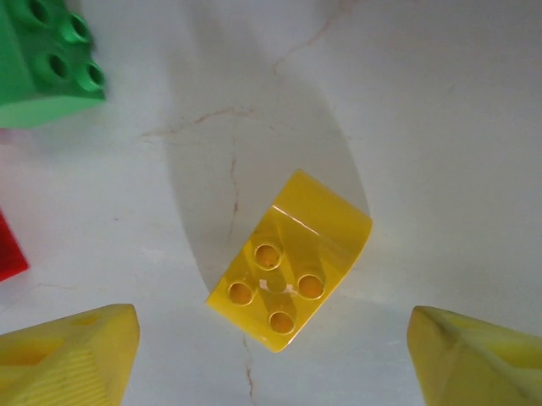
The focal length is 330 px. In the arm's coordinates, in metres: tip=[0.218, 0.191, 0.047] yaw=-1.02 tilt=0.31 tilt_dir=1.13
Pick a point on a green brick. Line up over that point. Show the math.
Green brick: at (47, 59)
Where the gripper would land: (281, 300)
Offset right in the picture ≈ -0.068 m
Offset up in the picture ≈ 0.073 m
Picture right, in the arm's axes = (cos(yaw), sin(yaw)) = (cos(-1.02), sin(-1.02)) = (0.523, -0.852)
Picture up, in the arm's axes = (-sin(yaw), cos(yaw)) = (0.852, 0.523)
Move = offset right × picture right + offset up × picture up = -0.068 × (0.523, -0.852) + 0.073 × (0.852, 0.523) = (0.027, 0.096) m
New position = tip + move = (0.218, 0.191) + (0.027, 0.096) = (0.245, 0.287) m
Length of the move = √(0.027² + 0.096²) = 0.100 m
Lined up before moving (within 0.02 m)? 0.100 ≥ 0.02, so no
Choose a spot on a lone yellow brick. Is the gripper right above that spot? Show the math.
Lone yellow brick: at (290, 271)
Where the gripper would land: (281, 300)
Offset right in the picture ≈ 0.003 m
Offset up in the picture ≈ 0.010 m
Picture right, in the arm's axes = (cos(yaw), sin(yaw)) = (cos(-1.02), sin(-1.02)) = (0.523, -0.852)
Picture up, in the arm's axes = (-sin(yaw), cos(yaw)) = (0.852, 0.523)
Move = offset right × picture right + offset up × picture up = 0.003 × (0.523, -0.852) + 0.010 × (0.852, 0.523) = (0.010, 0.003) m
New position = tip + move = (0.218, 0.191) + (0.010, 0.003) = (0.228, 0.194) m
Length of the move = √(0.010² + 0.003²) = 0.010 m
Lined up (within 0.02 m)? 0.010 < 0.02, so yes
